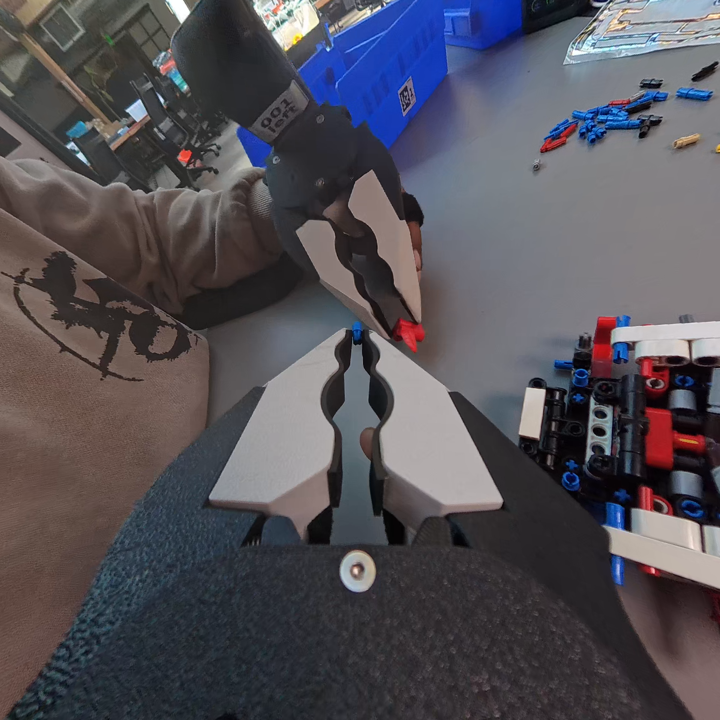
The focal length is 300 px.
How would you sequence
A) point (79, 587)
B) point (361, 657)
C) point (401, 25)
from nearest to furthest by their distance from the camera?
1. point (361, 657)
2. point (79, 587)
3. point (401, 25)

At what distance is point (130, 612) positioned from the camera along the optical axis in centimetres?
4.8

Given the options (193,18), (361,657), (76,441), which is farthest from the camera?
(76,441)

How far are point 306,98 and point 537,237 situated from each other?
0.611 ft

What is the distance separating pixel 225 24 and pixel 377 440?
0.602 ft

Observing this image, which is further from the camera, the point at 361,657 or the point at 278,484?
the point at 278,484

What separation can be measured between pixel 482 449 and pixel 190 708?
68 mm

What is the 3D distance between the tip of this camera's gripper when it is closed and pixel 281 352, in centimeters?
15.0

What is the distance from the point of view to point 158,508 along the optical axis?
6.2cm

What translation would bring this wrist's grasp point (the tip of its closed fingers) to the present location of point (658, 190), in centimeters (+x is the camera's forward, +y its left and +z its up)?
(4.7, -19.8, 9.8)

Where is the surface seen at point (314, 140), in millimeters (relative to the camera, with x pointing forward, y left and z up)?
(206, 31, 149)

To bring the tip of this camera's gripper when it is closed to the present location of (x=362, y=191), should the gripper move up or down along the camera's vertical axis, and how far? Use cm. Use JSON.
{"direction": "up", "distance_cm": 9.6}

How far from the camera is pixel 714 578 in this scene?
83mm

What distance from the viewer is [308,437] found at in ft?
0.26

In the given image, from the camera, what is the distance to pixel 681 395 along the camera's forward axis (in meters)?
0.12

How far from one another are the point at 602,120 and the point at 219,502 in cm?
38.5

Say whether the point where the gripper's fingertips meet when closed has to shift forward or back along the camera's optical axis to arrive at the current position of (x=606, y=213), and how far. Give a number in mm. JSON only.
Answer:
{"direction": "forward", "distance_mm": 56}

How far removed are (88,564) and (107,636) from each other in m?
0.18

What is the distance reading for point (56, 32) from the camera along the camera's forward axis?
4201 millimetres

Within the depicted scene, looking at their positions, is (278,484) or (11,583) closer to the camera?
(278,484)

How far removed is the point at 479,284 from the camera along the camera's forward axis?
224 millimetres

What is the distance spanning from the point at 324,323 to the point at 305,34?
8.841 feet

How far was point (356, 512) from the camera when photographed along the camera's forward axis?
17.3 cm

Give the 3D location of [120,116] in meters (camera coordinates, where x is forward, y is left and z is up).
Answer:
(4.334, 3.435, 3.489)

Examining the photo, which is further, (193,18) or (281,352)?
(281,352)

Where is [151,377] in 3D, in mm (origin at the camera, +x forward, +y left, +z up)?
(250, 172, -14)

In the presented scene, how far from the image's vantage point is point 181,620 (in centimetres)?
4.4
